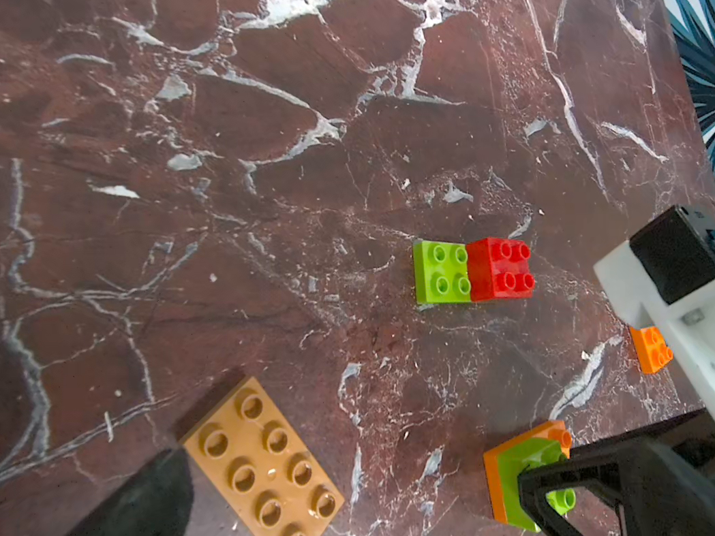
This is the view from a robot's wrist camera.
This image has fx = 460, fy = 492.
If an ultrasonic sensor beside the lens pinged both, which echo would return first: the lime green square brick located at (437, 257) or the orange oblong brick located at (655, 357)?
A. the orange oblong brick
B. the lime green square brick
Answer:
B. the lime green square brick
With equal real widths, which would appear wider in the image: the orange oblong brick located at (655, 357) or the lime green square brick located at (437, 257)?
A. the lime green square brick
B. the orange oblong brick
Answer:
A. the lime green square brick
Which way, left or right, should the robot turn its wrist to bring the orange oblong brick located at (655, 357) to the middle of the picture?
A. right
B. left
Answer:
A. right
Turning the picture 90 degrees anticlockwise into portrait, which half would hold the orange oblong brick located at (655, 357), the top or bottom?
A. top
B. bottom
Answer:
A. top
